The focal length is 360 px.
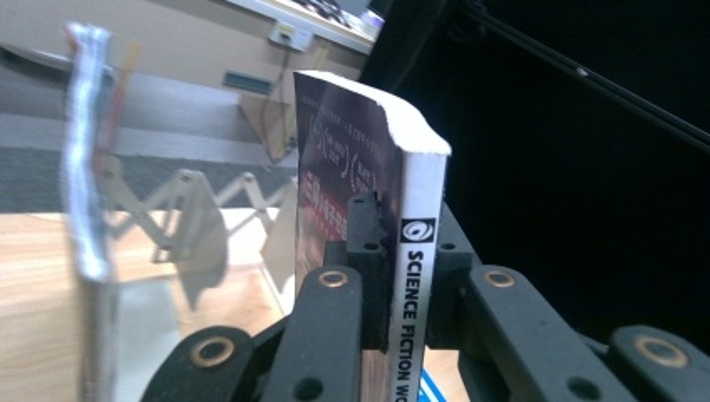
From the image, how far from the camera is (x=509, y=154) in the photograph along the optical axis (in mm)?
1368

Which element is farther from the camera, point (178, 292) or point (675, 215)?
point (675, 215)

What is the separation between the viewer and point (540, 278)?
1.269 metres

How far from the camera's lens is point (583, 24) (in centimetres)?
112.0

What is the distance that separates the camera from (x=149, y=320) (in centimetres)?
38.0

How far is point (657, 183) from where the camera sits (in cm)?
101.5

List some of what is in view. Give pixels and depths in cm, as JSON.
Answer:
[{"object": "magazine", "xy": [417, 277], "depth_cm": 7.5}]

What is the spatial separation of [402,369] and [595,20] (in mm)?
1375

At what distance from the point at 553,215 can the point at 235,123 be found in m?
1.692

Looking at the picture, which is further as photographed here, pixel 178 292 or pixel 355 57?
pixel 355 57

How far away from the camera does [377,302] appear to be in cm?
7.9

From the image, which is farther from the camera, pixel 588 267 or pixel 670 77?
pixel 588 267

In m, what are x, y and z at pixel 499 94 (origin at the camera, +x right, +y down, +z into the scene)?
(0.563, -0.409, 1.399)

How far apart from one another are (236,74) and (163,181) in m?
0.544

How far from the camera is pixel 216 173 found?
1.667m

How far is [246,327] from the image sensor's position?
1.407 feet

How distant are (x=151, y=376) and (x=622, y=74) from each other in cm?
131.0

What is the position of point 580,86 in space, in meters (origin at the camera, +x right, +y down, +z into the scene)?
(0.732, -0.370, 1.167)
